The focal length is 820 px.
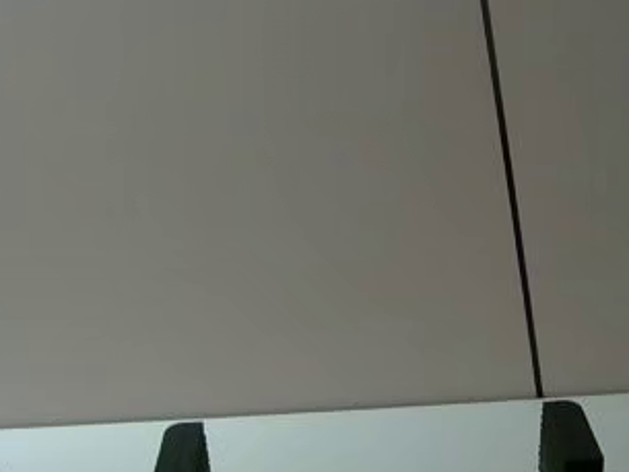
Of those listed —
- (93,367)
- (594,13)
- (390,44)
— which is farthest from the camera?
(93,367)

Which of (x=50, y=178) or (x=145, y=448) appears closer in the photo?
(x=50, y=178)

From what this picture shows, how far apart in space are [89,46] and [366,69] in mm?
177

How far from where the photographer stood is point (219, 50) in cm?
49.8

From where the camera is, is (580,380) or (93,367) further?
(93,367)

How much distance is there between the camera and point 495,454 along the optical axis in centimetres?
51.7

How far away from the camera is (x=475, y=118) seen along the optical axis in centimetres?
48.3

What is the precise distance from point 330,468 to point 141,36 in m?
0.30

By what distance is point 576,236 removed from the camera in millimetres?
502

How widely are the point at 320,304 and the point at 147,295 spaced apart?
0.417 feet

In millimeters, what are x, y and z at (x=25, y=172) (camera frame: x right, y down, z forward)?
(-198, -45, 567)

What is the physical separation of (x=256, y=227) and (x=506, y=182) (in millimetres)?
167

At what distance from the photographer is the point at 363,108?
49.5 cm

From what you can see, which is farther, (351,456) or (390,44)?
(351,456)

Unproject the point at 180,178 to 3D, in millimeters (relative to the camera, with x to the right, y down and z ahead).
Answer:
(-88, -39, 544)

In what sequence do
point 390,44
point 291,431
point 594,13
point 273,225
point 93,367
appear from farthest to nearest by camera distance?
point 93,367 > point 291,431 > point 273,225 > point 390,44 > point 594,13

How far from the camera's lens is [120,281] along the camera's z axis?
591mm

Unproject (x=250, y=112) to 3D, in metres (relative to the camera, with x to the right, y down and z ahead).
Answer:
(-0.040, -0.078, 0.512)

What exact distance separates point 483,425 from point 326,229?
168 millimetres

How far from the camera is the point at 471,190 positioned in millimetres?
503

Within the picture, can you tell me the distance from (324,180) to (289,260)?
0.214 ft

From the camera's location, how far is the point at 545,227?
0.50 metres

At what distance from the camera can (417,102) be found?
0.49 m
